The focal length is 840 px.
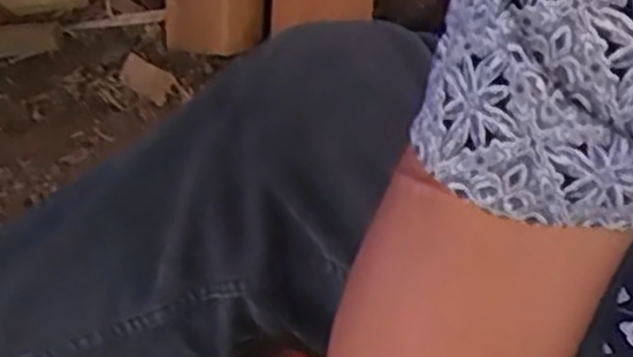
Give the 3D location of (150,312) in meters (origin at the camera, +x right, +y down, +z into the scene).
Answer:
(-0.099, 0.080, 0.495)

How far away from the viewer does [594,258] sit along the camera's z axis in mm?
284

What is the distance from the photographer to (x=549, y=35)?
0.246m

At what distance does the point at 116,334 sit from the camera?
51.0cm

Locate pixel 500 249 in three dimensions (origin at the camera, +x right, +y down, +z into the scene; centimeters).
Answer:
(5.8, 2.2, 26.9)

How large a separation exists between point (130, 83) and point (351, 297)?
745mm

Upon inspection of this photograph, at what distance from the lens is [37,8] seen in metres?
1.186

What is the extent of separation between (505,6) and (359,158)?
7.83 inches

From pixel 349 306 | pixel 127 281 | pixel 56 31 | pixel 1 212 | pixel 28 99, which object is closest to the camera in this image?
pixel 349 306

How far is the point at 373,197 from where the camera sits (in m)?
0.452

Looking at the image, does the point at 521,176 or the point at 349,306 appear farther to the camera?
the point at 349,306

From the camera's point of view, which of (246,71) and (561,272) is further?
(246,71)

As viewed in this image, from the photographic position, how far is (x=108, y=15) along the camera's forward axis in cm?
116.7

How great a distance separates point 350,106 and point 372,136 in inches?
0.88

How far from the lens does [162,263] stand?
48.3cm

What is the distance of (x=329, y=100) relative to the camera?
458 mm

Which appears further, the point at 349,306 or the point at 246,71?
the point at 246,71

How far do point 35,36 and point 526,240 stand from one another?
3.299ft

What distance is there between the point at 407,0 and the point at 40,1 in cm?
52.6

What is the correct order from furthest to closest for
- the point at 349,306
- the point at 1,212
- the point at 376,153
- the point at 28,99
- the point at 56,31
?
the point at 56,31, the point at 28,99, the point at 1,212, the point at 376,153, the point at 349,306

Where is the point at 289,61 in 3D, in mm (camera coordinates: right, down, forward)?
(-16, -67, 480)

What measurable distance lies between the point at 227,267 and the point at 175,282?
3.6 cm

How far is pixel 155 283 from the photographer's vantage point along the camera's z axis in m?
0.487
